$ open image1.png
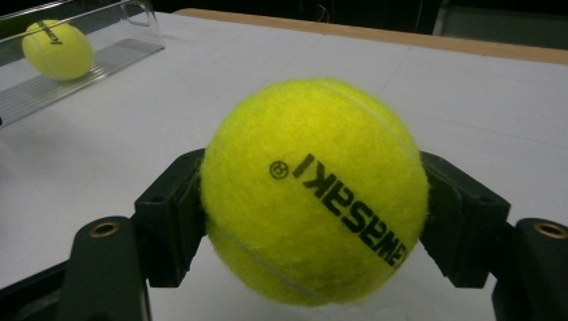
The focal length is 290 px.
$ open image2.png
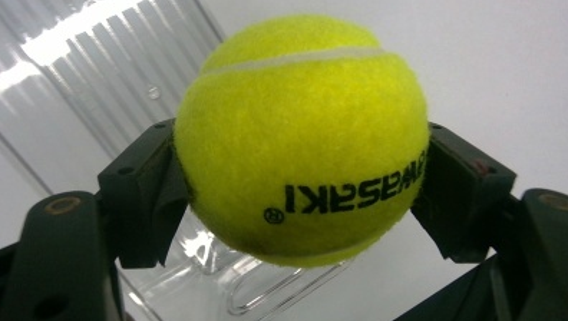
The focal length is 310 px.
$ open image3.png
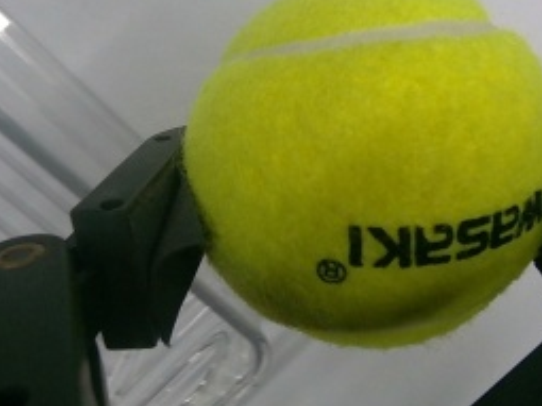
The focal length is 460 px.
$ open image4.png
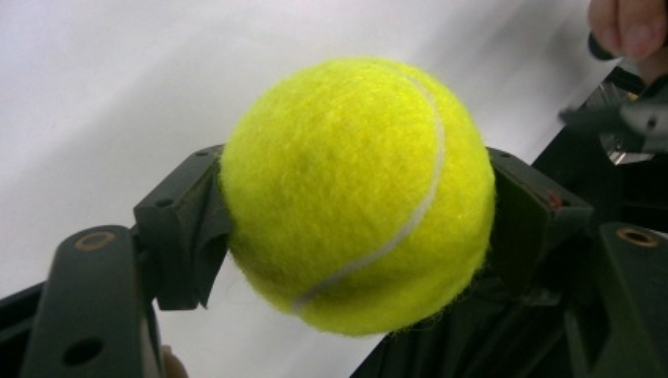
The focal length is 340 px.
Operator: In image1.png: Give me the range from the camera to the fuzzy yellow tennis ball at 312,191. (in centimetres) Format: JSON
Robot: {"value_cm": 6.6}
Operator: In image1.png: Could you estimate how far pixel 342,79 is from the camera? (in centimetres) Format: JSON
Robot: {"value_cm": 31.3}
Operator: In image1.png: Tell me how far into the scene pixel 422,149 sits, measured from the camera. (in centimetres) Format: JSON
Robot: {"value_cm": 22.5}
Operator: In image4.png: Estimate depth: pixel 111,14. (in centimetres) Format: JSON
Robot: {"value_cm": 13.9}
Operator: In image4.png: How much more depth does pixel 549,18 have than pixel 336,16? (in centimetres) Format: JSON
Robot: {"value_cm": 5.0}
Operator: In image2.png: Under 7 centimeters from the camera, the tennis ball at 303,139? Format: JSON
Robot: {"value": true}
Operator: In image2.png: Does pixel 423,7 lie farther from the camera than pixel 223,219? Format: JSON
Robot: {"value": true}
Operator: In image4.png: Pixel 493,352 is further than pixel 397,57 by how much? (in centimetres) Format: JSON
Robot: {"value_cm": 9.8}
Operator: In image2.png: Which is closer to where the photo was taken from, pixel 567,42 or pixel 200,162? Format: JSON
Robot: {"value": "pixel 200,162"}
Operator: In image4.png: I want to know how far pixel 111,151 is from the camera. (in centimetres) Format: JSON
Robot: {"value_cm": 14.7}
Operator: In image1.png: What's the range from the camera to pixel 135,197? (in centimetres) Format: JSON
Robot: {"value_cm": 21.0}
